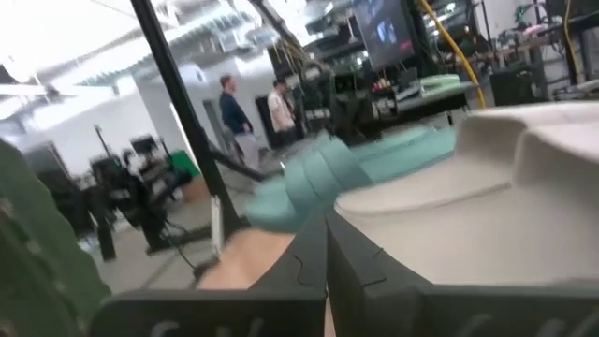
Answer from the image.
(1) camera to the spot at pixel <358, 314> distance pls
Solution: 2.6 in
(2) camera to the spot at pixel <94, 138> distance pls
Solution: 209.6 in
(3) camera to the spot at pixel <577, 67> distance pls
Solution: 148.6 in
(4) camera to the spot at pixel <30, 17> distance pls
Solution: 160.9 in
